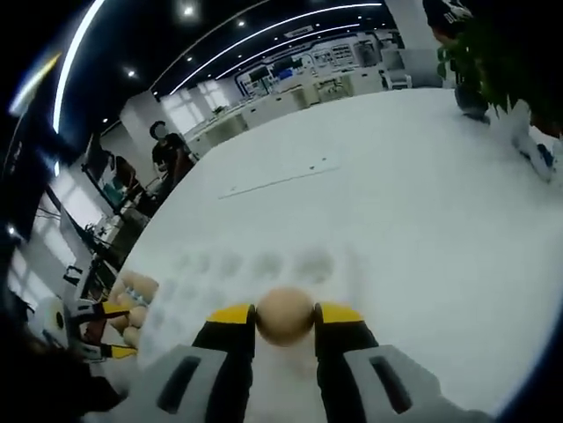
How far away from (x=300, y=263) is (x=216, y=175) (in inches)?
19.85

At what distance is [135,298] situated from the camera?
244 mm

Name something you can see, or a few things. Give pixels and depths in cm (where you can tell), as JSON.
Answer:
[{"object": "plant", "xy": [515, 53]}, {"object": "white table", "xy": [413, 203], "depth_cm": 19.7}, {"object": "tan egg", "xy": [284, 319], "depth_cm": 10.2}, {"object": "white egg tray", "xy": [230, 267], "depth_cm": 21.7}]

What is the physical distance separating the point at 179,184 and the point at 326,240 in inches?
32.23

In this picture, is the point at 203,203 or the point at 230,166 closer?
the point at 203,203

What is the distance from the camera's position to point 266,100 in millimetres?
2216

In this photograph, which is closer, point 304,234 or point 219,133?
point 304,234

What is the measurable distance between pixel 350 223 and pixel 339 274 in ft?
0.278

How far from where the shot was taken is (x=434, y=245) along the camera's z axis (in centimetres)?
14.9

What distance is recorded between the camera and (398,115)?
1.275 feet

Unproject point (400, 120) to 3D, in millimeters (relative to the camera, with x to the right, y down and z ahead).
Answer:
(299, -252, 362)

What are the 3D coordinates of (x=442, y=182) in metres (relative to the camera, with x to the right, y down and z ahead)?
(0.228, -0.050, 0.192)

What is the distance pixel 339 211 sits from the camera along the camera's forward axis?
245 mm

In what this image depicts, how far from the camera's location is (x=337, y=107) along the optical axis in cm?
62.4

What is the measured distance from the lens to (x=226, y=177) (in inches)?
20.70

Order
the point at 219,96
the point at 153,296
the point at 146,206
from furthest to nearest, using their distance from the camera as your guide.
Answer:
1. the point at 219,96
2. the point at 146,206
3. the point at 153,296

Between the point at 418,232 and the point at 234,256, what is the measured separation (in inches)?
8.87

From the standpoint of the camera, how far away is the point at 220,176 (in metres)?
0.561
